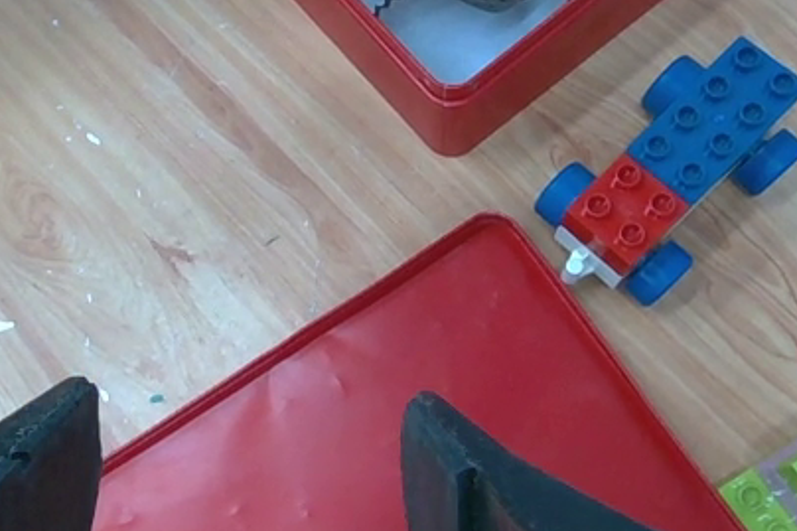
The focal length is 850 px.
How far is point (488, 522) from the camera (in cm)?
8.7
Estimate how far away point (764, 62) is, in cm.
31.5
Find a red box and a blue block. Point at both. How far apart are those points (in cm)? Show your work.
Red box: at (454, 115), depth ≈ 33.5 cm
Blue block: at (705, 135), depth ≈ 31.4 cm
Difference in the image plane ≈ 9.0 cm
Depth difference = 33.5 - 31.4 = 2.1 cm
Total distance = √(difference in the image plane² + depth difference²) = √(9.0² + 2.1²) = 9.2 cm
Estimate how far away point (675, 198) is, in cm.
30.9
